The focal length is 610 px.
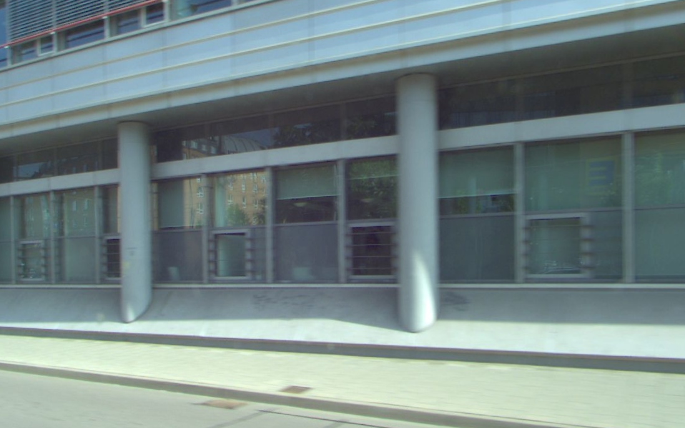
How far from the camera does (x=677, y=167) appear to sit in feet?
31.5

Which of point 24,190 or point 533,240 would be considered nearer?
point 533,240

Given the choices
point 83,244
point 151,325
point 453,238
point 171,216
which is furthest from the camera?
point 83,244

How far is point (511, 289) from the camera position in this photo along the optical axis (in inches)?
387

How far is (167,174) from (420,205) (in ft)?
18.5

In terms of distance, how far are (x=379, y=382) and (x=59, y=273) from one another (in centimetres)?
963

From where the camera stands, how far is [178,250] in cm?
1267

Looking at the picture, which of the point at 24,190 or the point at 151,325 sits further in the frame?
the point at 24,190

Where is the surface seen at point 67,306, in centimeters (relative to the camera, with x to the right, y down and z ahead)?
(-621, 197, 1320)

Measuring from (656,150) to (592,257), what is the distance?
1.75 meters

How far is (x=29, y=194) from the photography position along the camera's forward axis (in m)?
14.7

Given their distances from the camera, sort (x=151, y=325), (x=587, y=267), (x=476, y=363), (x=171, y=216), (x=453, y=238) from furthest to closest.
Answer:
1. (x=171, y=216)
2. (x=151, y=325)
3. (x=453, y=238)
4. (x=587, y=267)
5. (x=476, y=363)

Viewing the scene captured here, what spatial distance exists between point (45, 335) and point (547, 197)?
10.6 meters

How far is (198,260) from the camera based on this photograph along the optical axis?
1247cm

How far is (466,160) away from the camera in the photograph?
10708 millimetres

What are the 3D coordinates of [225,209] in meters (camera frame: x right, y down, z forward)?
(-2.48, -0.10, 12.79)

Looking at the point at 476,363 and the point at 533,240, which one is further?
the point at 533,240

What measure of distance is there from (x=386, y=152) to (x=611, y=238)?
3.75 metres

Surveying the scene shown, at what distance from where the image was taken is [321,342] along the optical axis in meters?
10.1

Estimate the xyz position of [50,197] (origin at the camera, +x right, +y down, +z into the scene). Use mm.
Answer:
(-7260, -427, 14807)

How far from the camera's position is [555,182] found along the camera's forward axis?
10.1 metres

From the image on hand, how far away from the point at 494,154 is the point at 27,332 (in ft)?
34.7

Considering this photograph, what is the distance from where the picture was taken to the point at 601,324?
894 cm
